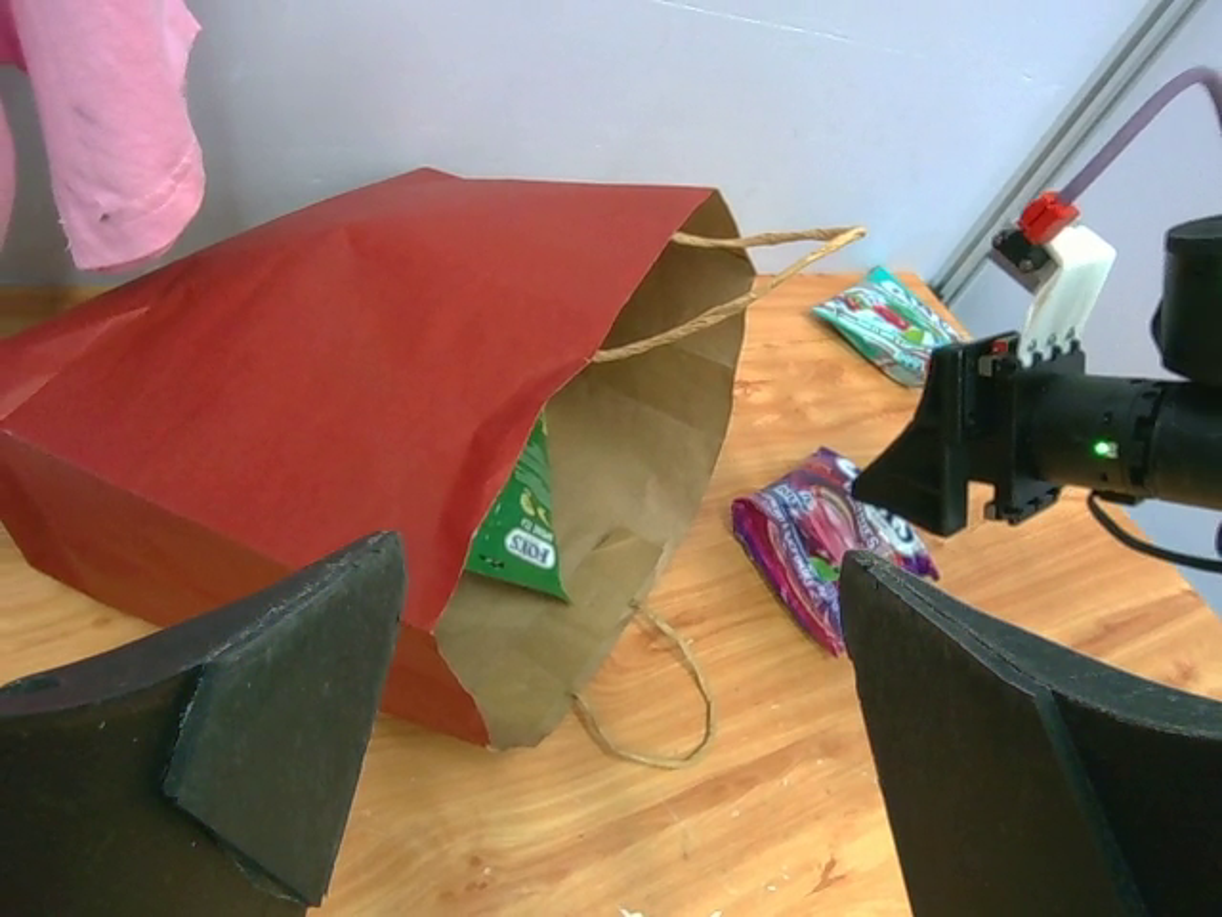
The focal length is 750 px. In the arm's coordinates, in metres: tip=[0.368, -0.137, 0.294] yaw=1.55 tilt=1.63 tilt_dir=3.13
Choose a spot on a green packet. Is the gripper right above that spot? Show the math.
Green packet: at (516, 535)
Spot straight below the gripper: (442, 894)
Offset right in the image ≈ 0.006 m
Offset up in the image ≈ 0.182 m
Image right, in the arm's axes = (cos(yaw), sin(yaw)) = (cos(1.55), sin(1.55)) = (0.021, 1.000)
Image up, in the arm's axes = (-sin(yaw), cos(yaw)) = (-1.000, 0.021)
Move = offset right × image right + offset up × image up = 0.006 × (0.021, 1.000) + 0.182 × (-1.000, 0.021) = (-0.182, 0.010) m
Target = tip + move = (0.368, -0.137) + (-0.182, 0.010) = (0.186, -0.127) m
Distance to move = √((-0.182)² + 0.010²) = 0.182 m
Lined up (within 0.02 m)? 0.182 ≥ 0.02, so no
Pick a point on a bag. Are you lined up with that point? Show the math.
Bag: at (337, 373)
Spot straight below the gripper: (442, 894)
Offset right in the image ≈ -0.089 m
Offset up in the image ≈ 0.135 m
Image right, in the arm's axes = (cos(yaw), sin(yaw)) = (cos(1.55), sin(1.55)) = (0.021, 1.000)
Image up, in the arm's axes = (-sin(yaw), cos(yaw)) = (-1.000, 0.021)
Move = offset right × image right + offset up × image up = -0.089 × (0.021, 1.000) + 0.135 × (-1.000, 0.021) = (-0.137, -0.086) m
Target = tip + move = (0.368, -0.137) + (-0.137, -0.086) = (0.231, -0.223) m
Distance to move = √((-0.137)² + (-0.086)²) = 0.162 m
Lined up (within 0.02 m)? 0.162 ≥ 0.02, so no
